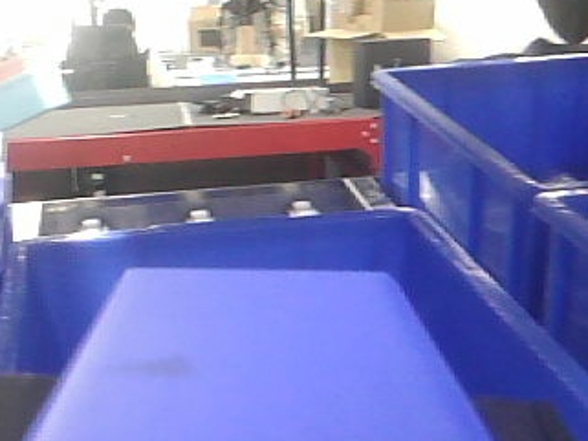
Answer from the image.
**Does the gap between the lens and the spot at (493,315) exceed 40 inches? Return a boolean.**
False

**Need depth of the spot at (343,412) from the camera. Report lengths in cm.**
8 centimeters

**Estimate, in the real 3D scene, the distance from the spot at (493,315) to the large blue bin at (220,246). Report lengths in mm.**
245 millimeters

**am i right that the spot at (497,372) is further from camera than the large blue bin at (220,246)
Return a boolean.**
False

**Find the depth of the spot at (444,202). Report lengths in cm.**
102 centimeters

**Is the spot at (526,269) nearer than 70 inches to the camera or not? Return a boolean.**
True

